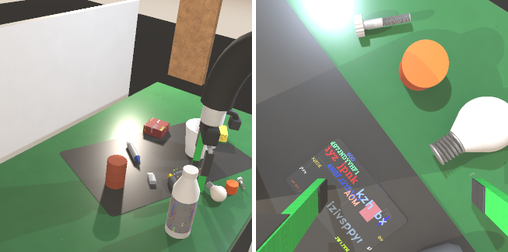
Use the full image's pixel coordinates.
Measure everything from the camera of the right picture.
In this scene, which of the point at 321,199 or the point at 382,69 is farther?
the point at 382,69

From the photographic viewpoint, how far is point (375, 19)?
14.4 cm

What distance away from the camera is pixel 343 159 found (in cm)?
16.0

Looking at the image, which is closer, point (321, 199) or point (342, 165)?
point (321, 199)

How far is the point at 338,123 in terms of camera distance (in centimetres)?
15.9

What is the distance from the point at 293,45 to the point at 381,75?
0.068 meters

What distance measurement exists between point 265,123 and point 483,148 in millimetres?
155

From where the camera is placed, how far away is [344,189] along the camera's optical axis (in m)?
0.162

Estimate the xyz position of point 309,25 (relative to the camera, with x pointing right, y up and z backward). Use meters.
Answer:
(-0.053, 0.073, -0.154)

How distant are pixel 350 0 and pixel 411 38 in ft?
0.172

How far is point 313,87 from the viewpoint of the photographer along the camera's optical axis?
0.513 ft

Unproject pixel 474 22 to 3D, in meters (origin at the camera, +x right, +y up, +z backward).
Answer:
(0.068, 0.076, -0.154)

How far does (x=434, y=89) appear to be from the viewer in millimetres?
158

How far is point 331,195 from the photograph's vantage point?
0.534 ft

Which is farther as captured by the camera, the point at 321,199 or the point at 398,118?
the point at 398,118

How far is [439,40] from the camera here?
0.509ft

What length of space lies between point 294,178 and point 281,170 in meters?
0.012

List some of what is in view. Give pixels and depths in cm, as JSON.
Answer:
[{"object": "card", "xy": [349, 198], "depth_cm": 16.3}, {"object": "bulb", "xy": [478, 129], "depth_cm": 12.7}, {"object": "bolt", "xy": [377, 22], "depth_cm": 14.4}, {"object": "cylinder", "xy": [423, 65], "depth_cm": 13.3}]
